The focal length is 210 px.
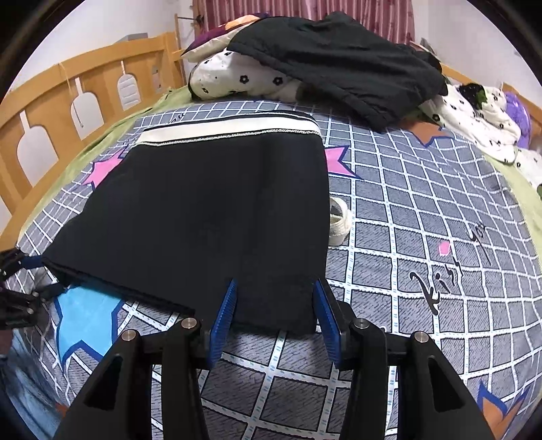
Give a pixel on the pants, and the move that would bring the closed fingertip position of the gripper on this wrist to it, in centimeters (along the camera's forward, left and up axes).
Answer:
(210, 217), offset (4.3, 5.6, 4.8)

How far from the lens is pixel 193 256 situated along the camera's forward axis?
0.152 meters

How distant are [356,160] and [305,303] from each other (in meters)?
0.241

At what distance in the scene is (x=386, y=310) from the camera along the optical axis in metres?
0.141

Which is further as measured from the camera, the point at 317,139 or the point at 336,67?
the point at 336,67

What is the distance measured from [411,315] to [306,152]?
0.180 meters

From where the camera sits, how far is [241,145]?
0.222m

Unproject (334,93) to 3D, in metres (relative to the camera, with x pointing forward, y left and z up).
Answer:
(0.346, -0.122, 0.279)

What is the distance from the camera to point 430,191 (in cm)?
24.0

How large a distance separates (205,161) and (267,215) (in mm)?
111

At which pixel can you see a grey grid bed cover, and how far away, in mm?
[407,237], 188 mm

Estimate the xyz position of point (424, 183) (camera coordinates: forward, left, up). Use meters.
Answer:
(0.250, -0.225, 0.070)

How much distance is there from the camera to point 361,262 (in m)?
0.173

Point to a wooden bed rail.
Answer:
(68,102)

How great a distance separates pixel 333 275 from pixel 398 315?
66 mm

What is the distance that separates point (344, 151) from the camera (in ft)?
0.982

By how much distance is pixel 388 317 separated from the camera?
0.136 m

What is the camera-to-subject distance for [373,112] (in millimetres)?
332

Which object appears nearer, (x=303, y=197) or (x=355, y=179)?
(x=303, y=197)

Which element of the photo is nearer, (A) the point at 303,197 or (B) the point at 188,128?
(A) the point at 303,197
